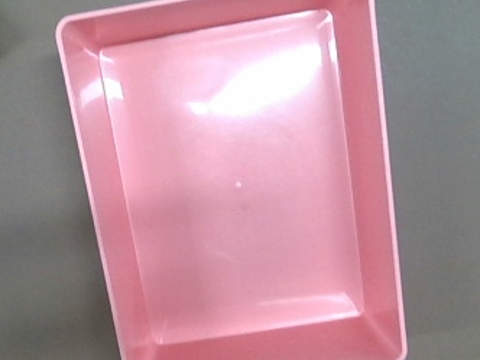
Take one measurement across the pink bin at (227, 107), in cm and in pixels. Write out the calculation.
True size: about 24.2 cm
Edges: (92, 215), (387, 163)
Size in pixels = sqrt((387 - 92)^2 + (215 - 163)^2) = 300 px
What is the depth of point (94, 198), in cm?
45.6
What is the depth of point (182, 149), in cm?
53.8
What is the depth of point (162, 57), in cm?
51.9
